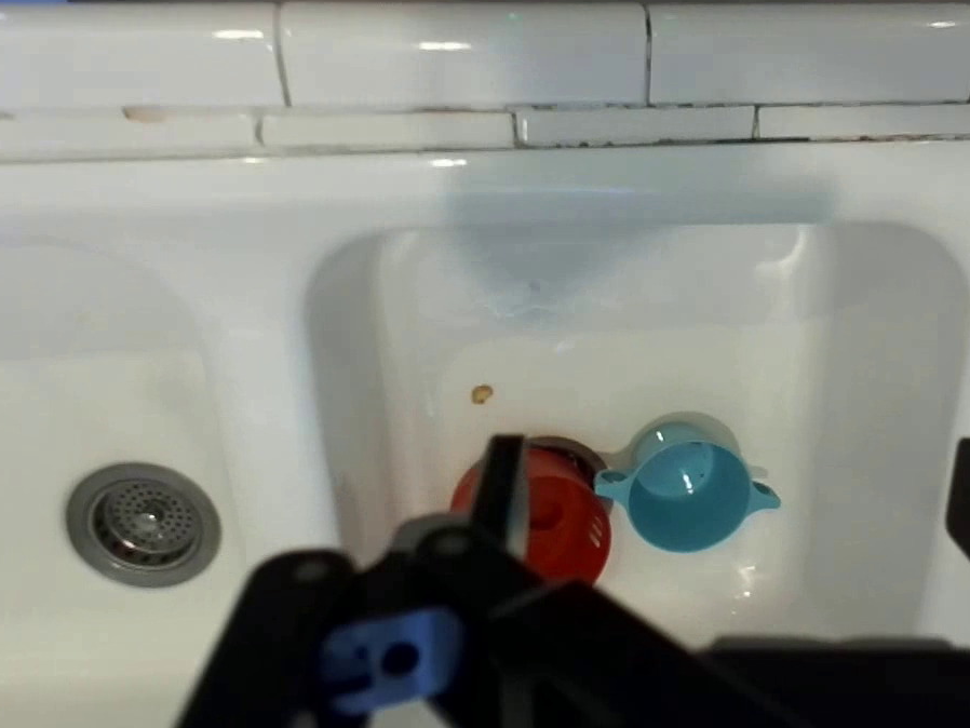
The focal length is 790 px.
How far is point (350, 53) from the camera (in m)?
0.34
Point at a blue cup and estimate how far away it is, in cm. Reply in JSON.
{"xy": [690, 496], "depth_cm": 65.9}
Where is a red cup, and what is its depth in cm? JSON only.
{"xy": [570, 526], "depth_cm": 65.0}
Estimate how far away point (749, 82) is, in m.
0.36
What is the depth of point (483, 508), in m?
0.13
